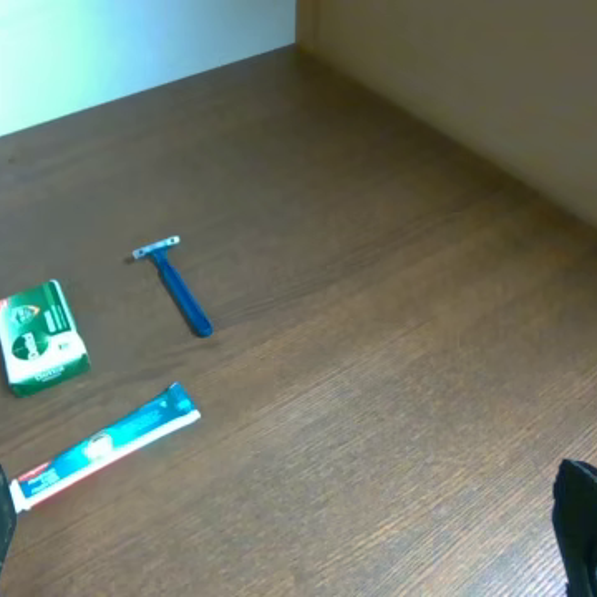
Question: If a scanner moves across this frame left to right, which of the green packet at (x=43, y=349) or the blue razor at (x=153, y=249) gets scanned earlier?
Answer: The green packet

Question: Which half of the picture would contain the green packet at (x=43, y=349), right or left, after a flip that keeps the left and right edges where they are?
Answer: Left

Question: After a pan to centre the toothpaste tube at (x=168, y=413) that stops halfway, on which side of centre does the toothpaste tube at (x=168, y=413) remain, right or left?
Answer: Left

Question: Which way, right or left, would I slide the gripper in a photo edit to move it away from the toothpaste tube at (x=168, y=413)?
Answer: Right

